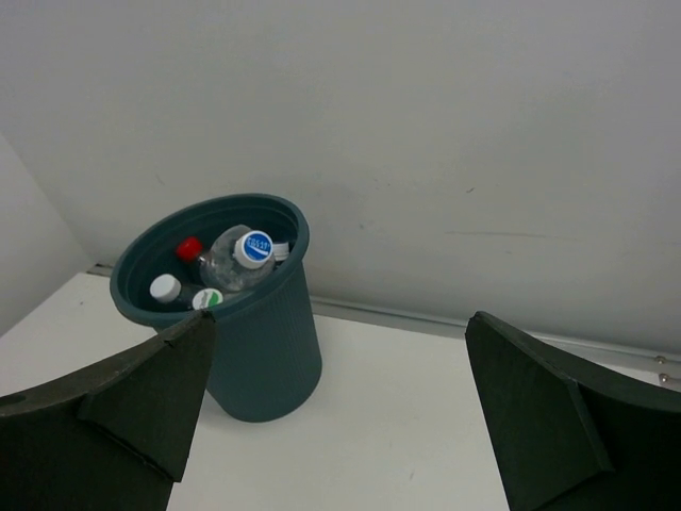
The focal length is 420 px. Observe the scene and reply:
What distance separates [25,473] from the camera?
61mm

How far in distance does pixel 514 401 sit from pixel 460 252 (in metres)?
0.531

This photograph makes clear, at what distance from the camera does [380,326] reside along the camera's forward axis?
67.3 centimetres

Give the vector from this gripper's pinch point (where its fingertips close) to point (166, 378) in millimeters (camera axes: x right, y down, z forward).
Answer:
(-44, 9, -41)

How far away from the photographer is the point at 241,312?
1.353 feet

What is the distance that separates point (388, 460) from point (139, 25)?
0.676 metres

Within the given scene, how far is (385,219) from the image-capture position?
0.636m

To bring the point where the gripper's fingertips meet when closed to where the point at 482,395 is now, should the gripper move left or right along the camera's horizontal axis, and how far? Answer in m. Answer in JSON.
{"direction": "right", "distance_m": 0.046}

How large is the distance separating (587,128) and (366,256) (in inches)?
14.23

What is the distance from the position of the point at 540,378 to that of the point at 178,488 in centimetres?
56.0

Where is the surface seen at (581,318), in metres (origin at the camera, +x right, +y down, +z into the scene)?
(0.344, 0.086, 0.612)

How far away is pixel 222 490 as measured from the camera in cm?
50.8

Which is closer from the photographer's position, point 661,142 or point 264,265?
point 264,265

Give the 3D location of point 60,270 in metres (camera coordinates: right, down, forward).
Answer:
(-0.699, 0.025, 1.005)

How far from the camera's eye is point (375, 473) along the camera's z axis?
0.495 meters

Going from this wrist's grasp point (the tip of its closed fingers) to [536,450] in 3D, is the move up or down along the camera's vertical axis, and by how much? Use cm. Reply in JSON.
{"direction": "down", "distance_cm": 2.2}

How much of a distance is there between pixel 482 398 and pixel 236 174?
2.068ft

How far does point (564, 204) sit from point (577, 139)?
8.4cm

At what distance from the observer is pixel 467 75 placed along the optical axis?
47.1 centimetres

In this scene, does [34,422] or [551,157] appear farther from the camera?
[551,157]

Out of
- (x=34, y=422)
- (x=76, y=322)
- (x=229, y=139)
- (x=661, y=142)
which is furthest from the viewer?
(x=76, y=322)

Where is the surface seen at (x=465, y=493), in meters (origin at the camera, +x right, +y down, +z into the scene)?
(0.131, 0.259, 0.463)

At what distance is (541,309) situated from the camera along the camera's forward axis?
628 millimetres

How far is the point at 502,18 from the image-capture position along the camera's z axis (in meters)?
0.425

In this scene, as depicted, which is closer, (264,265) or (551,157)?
(264,265)

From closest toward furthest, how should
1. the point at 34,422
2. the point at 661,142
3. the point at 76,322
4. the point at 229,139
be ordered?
the point at 34,422 < the point at 661,142 < the point at 229,139 < the point at 76,322

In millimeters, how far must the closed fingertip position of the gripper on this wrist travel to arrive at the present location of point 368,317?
573
